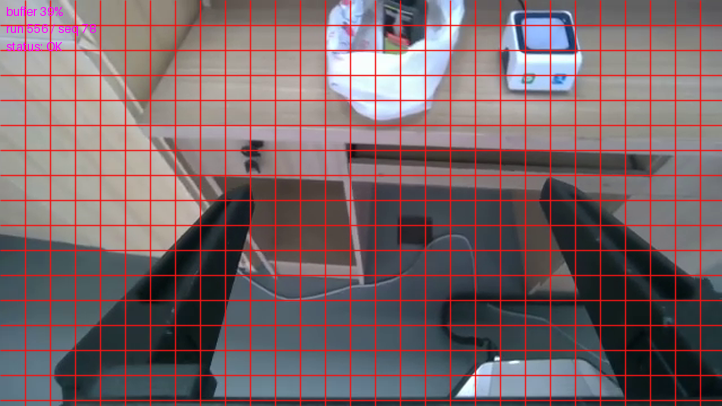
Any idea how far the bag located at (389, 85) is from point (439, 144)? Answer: Approximately 5 inches.
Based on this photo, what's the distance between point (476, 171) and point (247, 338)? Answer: Approximately 33 inches.
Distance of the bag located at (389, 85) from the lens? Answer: Approximately 20 inches.
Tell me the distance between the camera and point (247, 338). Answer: Approximately 43 inches.
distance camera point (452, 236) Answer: Approximately 49 inches.
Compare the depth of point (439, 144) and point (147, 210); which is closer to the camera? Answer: Point (439, 144).
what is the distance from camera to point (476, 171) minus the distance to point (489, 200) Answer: Approximately -27 inches.
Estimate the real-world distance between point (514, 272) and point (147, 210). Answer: Approximately 42 inches.
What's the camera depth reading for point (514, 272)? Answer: Approximately 46 inches.
